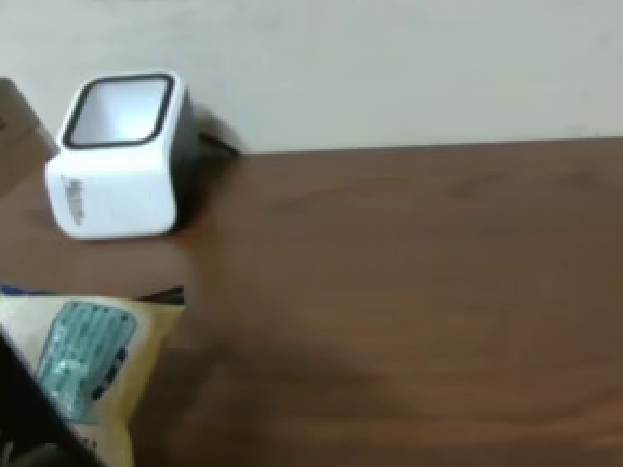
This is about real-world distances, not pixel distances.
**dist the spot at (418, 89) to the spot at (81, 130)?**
262 mm

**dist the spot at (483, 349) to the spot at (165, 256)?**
239 mm

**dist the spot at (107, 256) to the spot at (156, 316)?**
183 mm

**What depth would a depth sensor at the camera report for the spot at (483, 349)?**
363 mm

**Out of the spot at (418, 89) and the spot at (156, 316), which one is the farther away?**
The spot at (418, 89)

